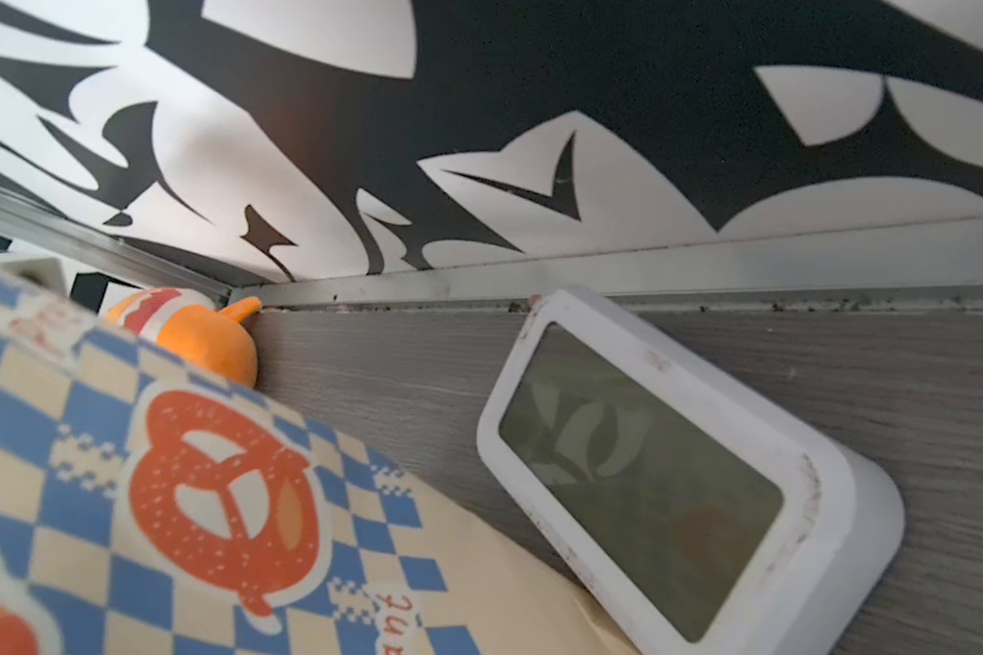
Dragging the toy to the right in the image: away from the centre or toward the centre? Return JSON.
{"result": "toward the centre"}
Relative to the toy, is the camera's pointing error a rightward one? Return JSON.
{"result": "yes"}
